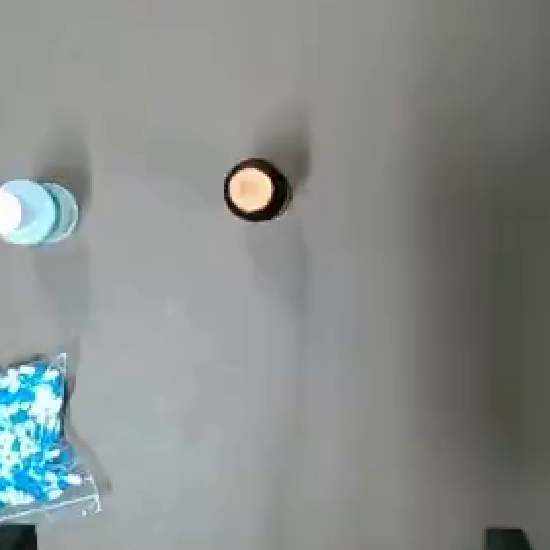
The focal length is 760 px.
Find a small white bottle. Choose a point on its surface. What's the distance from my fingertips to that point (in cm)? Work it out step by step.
Where the fingertips would meet: pixel (265, 539), depth: about 15.6 cm
Small white bottle: pixel (26, 213), depth: about 52.2 cm
Forward = object depth - fingertip depth = 52.2 - 15.6 = 36.6 cm
Right of the fingertips: about -18.5 cm
Down from the fingertips: about -10.6 cm
Total distance = sqrt(forward^2 + right^2 + down^2) = sqrt(36.6^2 + (-18.5)^2 + (-10.6)^2) = 42.4 cm
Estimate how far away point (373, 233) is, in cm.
60.1
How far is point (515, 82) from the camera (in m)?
0.59
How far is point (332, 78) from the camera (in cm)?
59.0
